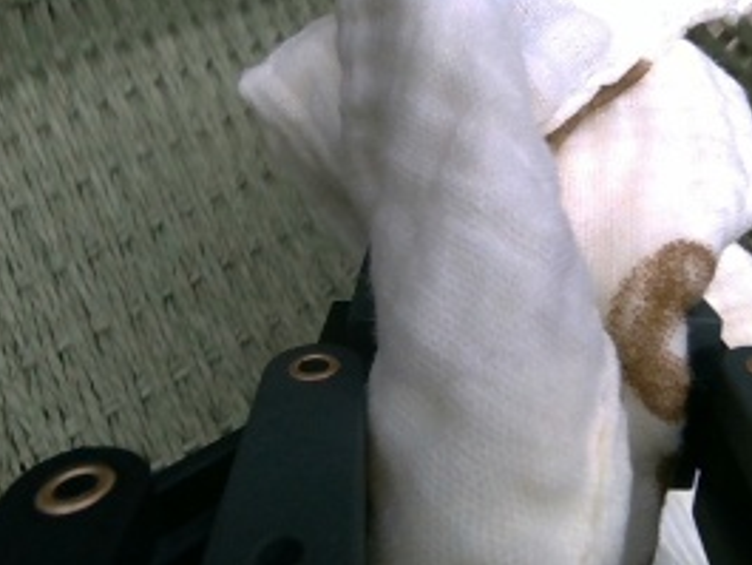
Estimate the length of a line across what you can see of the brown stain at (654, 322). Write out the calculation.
Physical size ~ 2.0 cm
Edge pixels: (639, 394), (672, 242)
Apparent size = sqrt((672 - 639)**2 + (394 - 242)**2) = 156 px
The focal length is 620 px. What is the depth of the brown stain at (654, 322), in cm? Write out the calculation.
Distance = focal length * physical size / apparent size = 620 * 2.0 / 156 = 7.9 cm
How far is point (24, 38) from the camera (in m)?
0.238
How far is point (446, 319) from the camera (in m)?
0.062
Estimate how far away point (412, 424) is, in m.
0.061
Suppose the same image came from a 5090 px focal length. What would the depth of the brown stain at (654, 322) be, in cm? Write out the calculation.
Distance = focal length * physical size / apparent size = 5090 * 2.0 / 156 = 65.3 cm
